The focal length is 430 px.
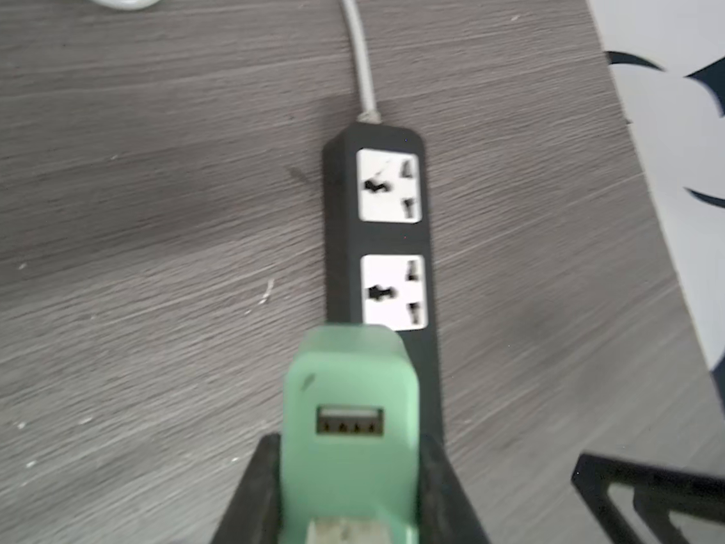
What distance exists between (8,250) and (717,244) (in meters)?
0.524

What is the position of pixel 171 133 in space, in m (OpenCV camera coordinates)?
(-0.091, -0.062, 0.194)

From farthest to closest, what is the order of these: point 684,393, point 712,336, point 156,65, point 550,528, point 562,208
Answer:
point 712,336 → point 684,393 → point 562,208 → point 550,528 → point 156,65

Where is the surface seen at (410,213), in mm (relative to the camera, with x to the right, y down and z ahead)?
(24, -29, 218)

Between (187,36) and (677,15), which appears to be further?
(677,15)

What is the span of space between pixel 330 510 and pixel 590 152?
0.348m

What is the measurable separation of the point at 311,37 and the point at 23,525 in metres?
0.244

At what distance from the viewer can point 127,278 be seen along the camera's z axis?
0.184 m

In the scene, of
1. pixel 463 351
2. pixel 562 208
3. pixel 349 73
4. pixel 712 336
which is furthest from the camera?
pixel 712 336

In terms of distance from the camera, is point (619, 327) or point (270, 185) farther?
point (619, 327)

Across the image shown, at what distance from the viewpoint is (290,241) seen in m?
0.219

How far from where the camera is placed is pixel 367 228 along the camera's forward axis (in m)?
0.207

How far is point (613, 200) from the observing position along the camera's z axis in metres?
0.347

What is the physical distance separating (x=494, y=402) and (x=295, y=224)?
0.518ft

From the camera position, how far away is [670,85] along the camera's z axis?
392 mm

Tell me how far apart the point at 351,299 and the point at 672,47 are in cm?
39.2

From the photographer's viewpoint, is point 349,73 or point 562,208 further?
point 562,208

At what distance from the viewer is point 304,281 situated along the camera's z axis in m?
0.222

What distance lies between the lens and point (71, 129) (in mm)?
175

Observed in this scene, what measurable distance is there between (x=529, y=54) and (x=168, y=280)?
0.294 meters

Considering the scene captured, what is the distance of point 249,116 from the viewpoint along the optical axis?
0.212 metres

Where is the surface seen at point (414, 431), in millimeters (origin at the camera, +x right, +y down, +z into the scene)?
(8, 24, 74)

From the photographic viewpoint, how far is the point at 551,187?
1.032 feet
